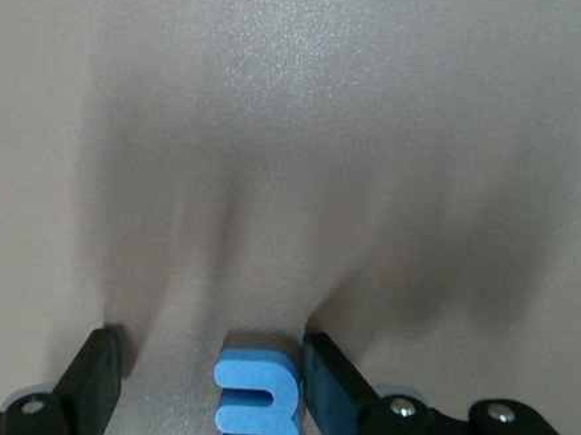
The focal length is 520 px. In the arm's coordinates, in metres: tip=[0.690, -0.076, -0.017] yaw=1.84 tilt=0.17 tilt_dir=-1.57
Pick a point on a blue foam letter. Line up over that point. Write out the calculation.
Blue foam letter: pixel (258, 422)
Where the gripper would land: (213, 349)
Error right in the image: about 0.016 m
Error up in the image: about -0.012 m
Image right, in the arm's axes = (cos(yaw), sin(yaw)) = (cos(1.84), sin(1.84)) = (-0.266, 0.964)
Image up, in the arm's axes = (-sin(yaw), cos(yaw)) = (-0.964, -0.266)
Move = error right * image right + error up * image up = 0.016 * (-0.266, 0.964) + (-0.012) * (-0.964, -0.266) = (0.007, 0.019) m
Goal = tip + move = (0.690, -0.076) + (0.007, 0.019) = (0.697, -0.057) m
Length of the move = sqrt(0.007^2 + 0.019^2) = 0.02025 m
Lined up before moving (within 0.02 m)? 0.02025 >= 0.02, so no
